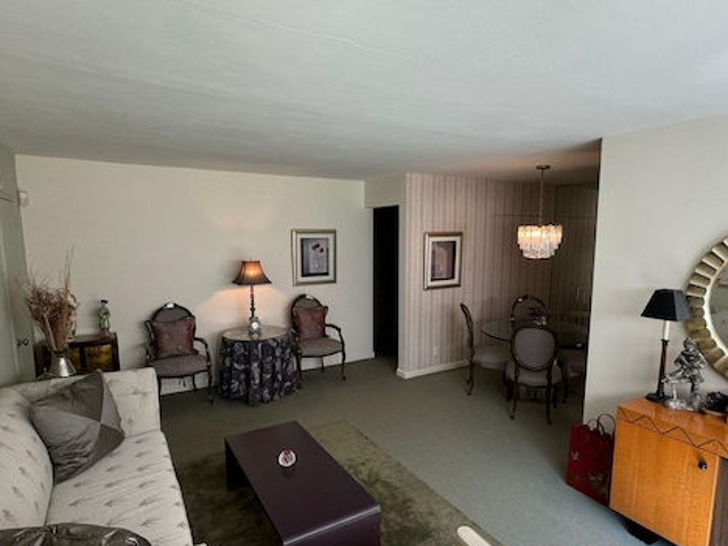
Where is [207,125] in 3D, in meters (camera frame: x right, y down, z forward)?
(-0.94, -0.89, 2.74)

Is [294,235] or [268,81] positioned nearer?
[268,81]

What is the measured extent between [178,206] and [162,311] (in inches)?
43.6

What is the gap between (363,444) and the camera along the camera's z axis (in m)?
3.51

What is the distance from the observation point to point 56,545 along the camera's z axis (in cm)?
132

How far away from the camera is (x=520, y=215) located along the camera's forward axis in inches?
230

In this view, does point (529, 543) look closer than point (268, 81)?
No

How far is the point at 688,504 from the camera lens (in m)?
2.10

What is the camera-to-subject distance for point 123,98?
2.23 meters

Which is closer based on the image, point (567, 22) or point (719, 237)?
point (567, 22)

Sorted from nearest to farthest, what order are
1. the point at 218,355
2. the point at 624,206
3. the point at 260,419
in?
the point at 624,206, the point at 260,419, the point at 218,355

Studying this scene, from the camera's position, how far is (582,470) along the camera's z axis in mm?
2772

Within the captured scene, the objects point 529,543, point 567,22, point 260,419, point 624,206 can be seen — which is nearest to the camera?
point 567,22

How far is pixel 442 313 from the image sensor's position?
539cm

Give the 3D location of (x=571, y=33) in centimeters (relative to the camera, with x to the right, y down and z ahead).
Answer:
(67, -77, 141)

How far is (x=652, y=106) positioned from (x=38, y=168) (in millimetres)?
4775

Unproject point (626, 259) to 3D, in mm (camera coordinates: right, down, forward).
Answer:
(1746, -87, 2817)

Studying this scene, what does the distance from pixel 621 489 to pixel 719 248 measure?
1.48 m

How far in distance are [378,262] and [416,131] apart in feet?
10.5

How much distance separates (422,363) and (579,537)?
299 centimetres

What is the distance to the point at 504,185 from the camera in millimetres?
5669

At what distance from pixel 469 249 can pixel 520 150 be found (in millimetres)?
2178

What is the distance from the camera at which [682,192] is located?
99.1 inches
